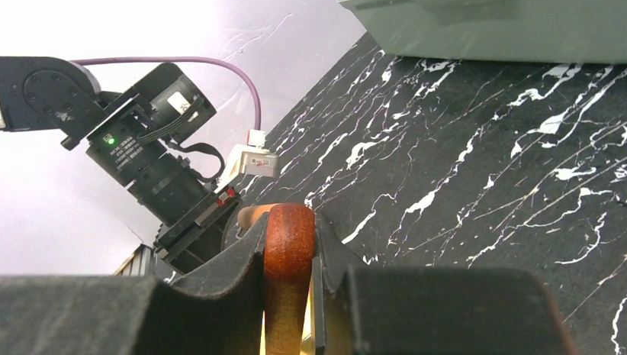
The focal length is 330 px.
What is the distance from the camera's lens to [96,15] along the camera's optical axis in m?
0.50

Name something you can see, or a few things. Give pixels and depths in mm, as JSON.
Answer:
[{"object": "handle", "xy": [285, 308], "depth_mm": 99}]

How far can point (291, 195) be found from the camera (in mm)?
419

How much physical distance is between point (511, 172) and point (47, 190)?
2.235ft

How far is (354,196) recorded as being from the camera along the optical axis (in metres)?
0.34

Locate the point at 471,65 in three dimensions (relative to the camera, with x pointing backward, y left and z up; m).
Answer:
(-0.349, -0.167, 0.118)

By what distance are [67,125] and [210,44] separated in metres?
0.35

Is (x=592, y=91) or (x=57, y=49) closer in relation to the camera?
(x=592, y=91)

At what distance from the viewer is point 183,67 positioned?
56.9cm

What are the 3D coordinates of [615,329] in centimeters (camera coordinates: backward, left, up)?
(-15.6, -14.3, -7.2)

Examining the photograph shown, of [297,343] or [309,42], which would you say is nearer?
[297,343]

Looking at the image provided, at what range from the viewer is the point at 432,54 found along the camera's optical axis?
1.268 ft

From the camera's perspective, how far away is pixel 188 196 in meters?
0.33

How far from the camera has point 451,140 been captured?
302 mm

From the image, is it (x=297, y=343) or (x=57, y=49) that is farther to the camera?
(x=57, y=49)

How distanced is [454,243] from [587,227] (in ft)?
0.25

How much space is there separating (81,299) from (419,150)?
1.042 ft

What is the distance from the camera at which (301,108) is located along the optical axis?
0.58m
